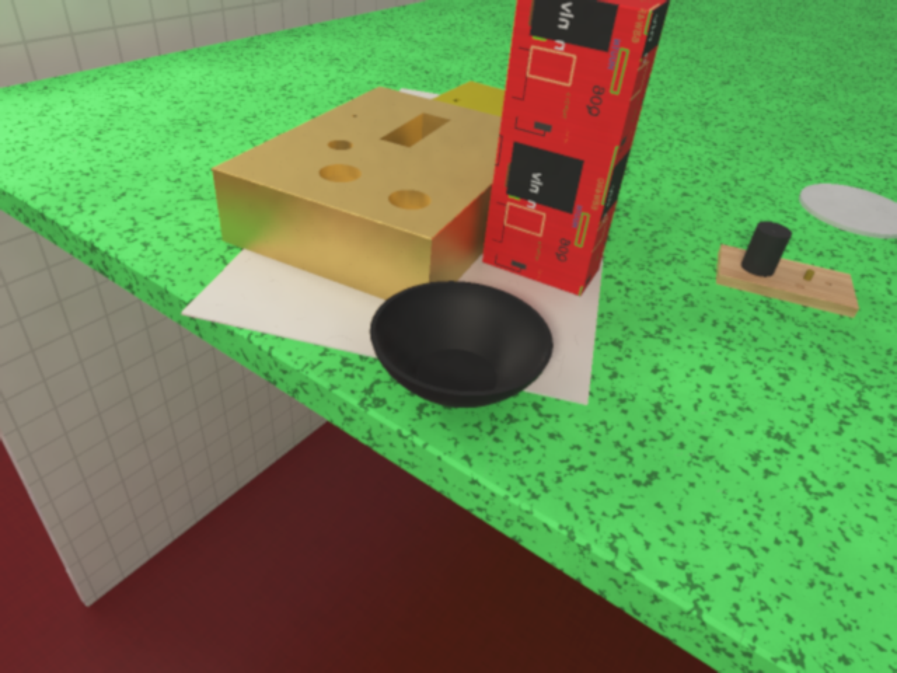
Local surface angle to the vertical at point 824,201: 90°
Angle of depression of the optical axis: 38°
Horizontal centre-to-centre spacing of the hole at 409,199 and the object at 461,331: 11 centimeters
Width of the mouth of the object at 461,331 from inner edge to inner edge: 9 centimeters
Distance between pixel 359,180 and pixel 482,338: 14 centimeters
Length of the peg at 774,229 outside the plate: 3 centimeters
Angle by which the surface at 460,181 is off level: 0°
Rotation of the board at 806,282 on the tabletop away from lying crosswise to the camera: 20°
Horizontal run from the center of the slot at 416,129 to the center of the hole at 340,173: 10 centimeters
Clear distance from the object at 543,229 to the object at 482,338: 7 centimeters
